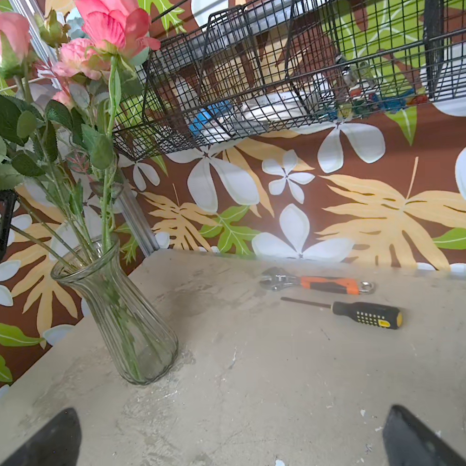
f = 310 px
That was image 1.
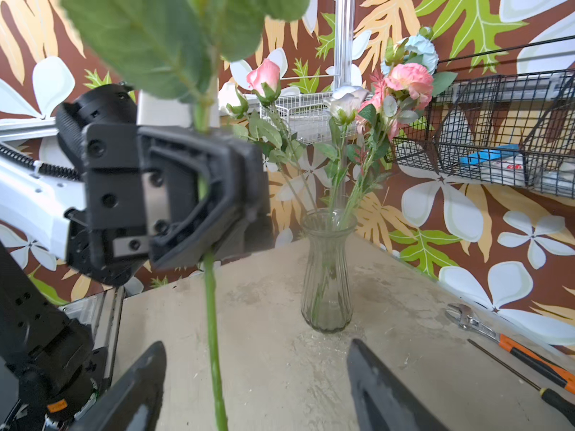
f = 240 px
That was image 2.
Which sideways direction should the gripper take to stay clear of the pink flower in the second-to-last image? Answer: right
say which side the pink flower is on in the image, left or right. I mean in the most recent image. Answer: right
